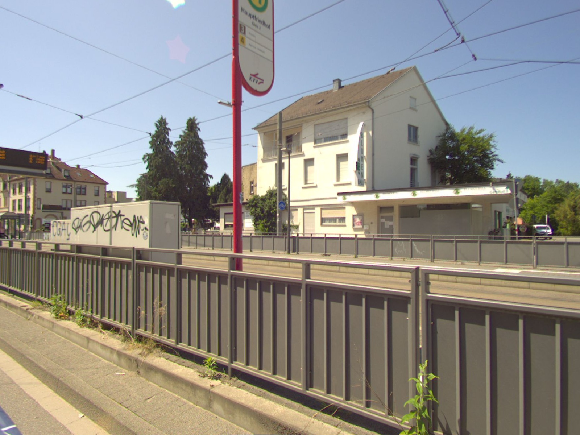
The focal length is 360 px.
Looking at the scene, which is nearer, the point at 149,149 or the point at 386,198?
the point at 386,198

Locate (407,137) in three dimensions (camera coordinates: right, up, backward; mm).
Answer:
(9163, 6082, -29039)

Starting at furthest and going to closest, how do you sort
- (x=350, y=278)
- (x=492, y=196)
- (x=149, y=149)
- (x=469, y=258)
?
(x=149, y=149) > (x=492, y=196) > (x=469, y=258) > (x=350, y=278)

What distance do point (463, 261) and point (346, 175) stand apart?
52.1 feet

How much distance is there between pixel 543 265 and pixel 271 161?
76.2ft

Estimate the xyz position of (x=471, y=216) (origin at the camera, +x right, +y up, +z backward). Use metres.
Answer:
(10.70, 0.05, -22.24)

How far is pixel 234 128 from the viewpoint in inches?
120

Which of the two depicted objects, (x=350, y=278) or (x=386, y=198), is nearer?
(x=350, y=278)

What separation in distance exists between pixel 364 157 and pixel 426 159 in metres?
7.59

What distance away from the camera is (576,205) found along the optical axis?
5942 centimetres

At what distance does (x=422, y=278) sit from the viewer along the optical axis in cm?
1023

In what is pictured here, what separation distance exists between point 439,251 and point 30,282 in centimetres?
1162

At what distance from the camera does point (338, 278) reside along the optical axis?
34.3 ft

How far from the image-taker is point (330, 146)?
1100 inches

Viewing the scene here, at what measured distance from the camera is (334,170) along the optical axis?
27.7 metres

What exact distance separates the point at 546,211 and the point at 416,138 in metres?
43.5

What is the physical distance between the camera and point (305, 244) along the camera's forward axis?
15.9 meters

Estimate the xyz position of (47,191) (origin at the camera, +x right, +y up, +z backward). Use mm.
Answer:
(-51418, 5420, -73319)

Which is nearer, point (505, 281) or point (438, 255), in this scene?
point (505, 281)

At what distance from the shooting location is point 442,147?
29.6m

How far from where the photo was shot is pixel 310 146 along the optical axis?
29.1 m

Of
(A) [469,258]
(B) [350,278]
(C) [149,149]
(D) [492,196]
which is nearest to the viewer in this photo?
(B) [350,278]

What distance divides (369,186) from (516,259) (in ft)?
49.5
